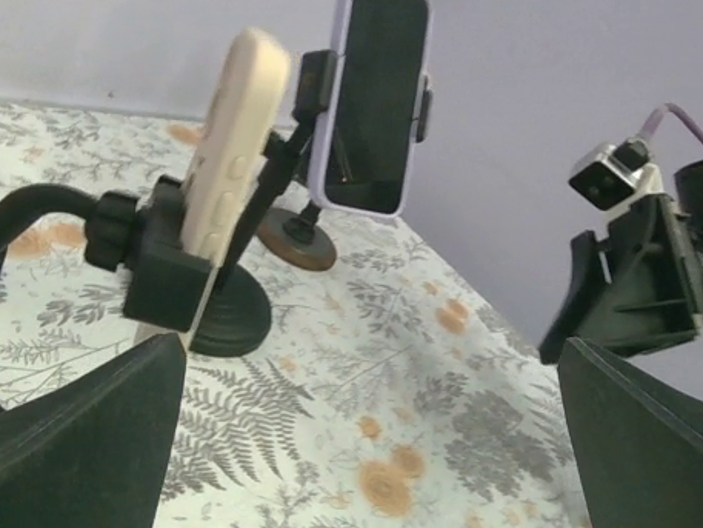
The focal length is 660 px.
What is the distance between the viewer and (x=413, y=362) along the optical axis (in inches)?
24.29

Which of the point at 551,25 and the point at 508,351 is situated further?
the point at 551,25

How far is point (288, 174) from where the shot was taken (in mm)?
445

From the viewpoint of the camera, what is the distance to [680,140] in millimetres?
736

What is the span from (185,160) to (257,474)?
376mm

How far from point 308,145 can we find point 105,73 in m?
0.380

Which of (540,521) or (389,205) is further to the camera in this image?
(540,521)

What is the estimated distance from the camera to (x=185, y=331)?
0.216 m

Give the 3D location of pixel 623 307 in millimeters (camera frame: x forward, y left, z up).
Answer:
(413, -174, -27)

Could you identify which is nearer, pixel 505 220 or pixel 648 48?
pixel 648 48

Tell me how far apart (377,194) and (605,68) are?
49.5 centimetres

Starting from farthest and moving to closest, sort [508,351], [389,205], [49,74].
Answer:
[508,351], [49,74], [389,205]

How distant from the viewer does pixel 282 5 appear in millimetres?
786

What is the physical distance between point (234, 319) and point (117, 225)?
283mm

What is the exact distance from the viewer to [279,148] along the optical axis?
0.447 meters

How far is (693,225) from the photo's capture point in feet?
1.504

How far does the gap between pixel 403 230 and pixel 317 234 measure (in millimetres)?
181

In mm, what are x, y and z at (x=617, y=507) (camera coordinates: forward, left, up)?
(112, -46, -42)

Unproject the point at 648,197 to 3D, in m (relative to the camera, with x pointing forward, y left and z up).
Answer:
(0.438, -0.202, 0.045)

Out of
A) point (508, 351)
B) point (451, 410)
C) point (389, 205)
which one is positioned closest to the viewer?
point (389, 205)

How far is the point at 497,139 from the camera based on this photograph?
0.864 m

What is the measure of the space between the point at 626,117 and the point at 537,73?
12.7cm

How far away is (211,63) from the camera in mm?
777
